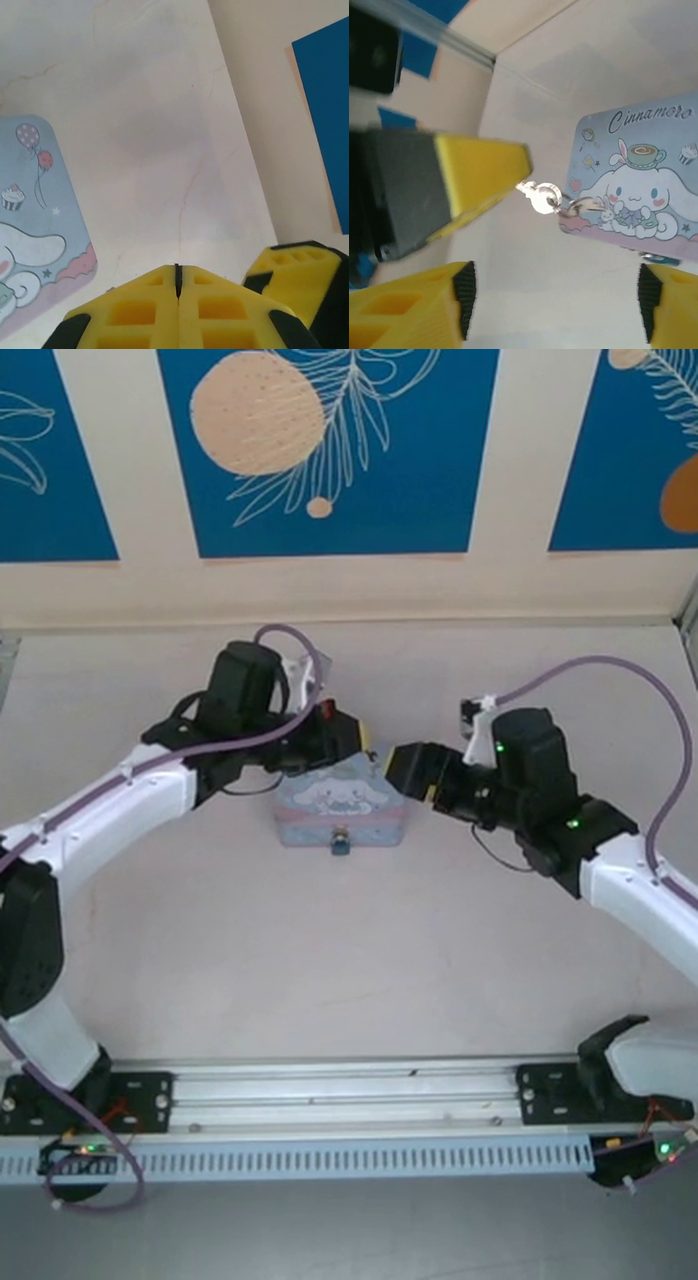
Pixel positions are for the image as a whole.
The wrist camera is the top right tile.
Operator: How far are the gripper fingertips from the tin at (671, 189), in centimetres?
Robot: 15.3 cm
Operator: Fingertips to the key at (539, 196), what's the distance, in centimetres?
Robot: 4.4 cm
